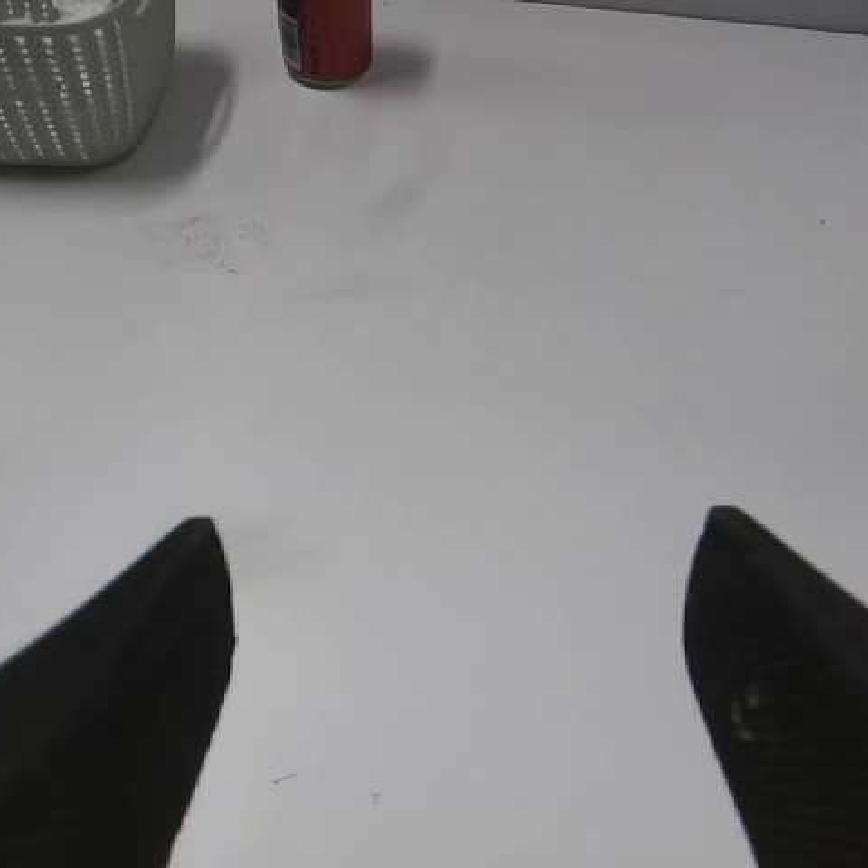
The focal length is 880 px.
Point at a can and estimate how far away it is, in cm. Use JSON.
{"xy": [328, 35], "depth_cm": 51.7}
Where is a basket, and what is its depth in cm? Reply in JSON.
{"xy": [13, 82], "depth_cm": 42.1}
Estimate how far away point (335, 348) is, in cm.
41.5
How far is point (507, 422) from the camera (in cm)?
39.5
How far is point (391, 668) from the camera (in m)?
0.32
